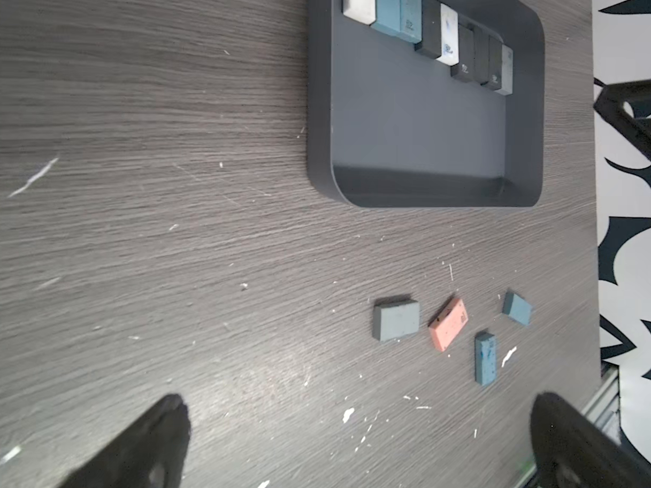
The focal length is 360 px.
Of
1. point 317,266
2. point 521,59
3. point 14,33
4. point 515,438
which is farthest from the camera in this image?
point 515,438

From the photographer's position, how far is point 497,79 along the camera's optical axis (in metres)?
0.35

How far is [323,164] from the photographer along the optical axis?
22.2cm

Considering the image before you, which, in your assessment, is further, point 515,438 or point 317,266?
point 515,438

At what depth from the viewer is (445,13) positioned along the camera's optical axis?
0.985ft

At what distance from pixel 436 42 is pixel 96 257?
0.29 m

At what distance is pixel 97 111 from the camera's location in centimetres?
18.2

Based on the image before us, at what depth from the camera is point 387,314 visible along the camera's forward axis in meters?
0.29

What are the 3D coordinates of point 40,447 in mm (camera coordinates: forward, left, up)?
(185, 131, -87)

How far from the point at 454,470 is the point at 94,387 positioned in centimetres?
33.9

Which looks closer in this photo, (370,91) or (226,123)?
(226,123)

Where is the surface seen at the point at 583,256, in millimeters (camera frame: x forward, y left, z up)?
(537, -409, -18)

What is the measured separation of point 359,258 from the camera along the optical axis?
0.928 ft

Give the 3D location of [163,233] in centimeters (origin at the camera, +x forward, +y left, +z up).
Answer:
(20.4, 8.7, 0.6)

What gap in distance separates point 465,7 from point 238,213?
28.6cm

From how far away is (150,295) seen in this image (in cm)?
20.4

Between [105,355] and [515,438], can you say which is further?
[515,438]

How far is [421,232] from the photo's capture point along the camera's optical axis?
0.32 m

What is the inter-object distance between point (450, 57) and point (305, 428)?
310 mm

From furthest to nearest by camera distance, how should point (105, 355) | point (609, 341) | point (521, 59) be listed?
1. point (609, 341)
2. point (521, 59)
3. point (105, 355)

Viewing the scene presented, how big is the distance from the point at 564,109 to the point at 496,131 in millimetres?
189

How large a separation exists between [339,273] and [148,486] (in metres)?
0.19

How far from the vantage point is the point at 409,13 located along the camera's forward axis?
0.900 feet
